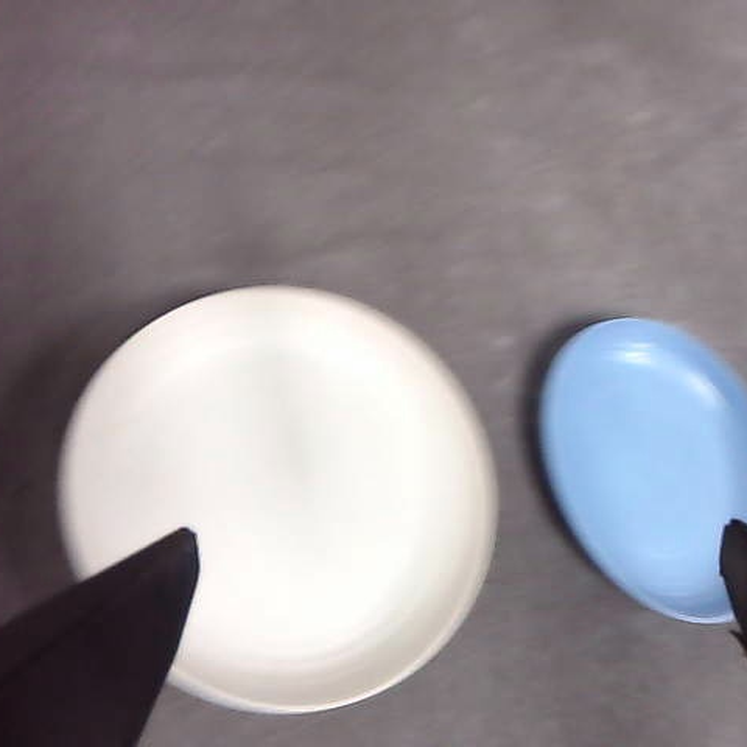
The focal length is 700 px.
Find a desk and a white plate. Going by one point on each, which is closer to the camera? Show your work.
Desk: pixel (422, 156), depth ≈ 49.4 cm
White plate: pixel (288, 490), depth ≈ 35.8 cm
Comparison: 35.8 < 49.4
Closer: white plate
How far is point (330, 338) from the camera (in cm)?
39.1
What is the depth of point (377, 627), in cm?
35.3
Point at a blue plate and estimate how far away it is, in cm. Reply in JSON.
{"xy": [662, 469], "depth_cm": 47.5}
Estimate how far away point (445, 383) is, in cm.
41.2
